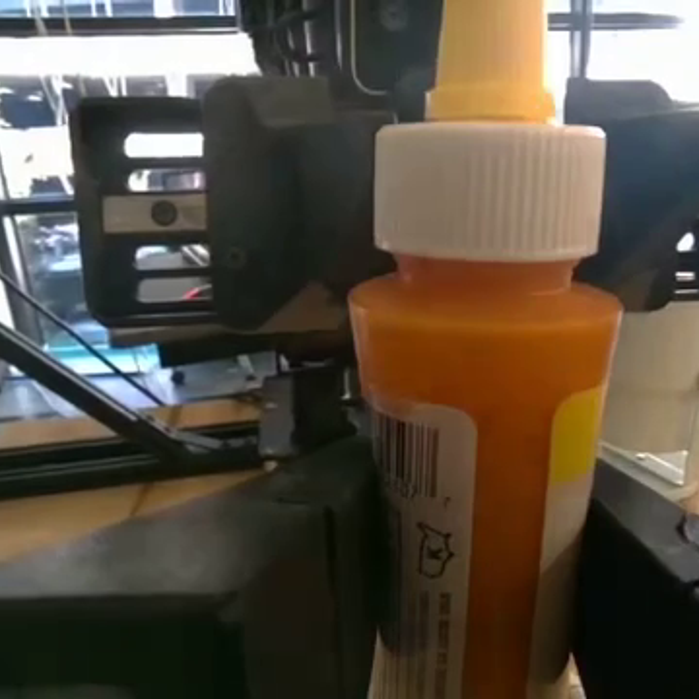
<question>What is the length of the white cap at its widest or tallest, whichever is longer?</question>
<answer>Roughly 1.0 inches.</answer>
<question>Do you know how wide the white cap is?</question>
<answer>Roughly 0.5 inches.</answer>
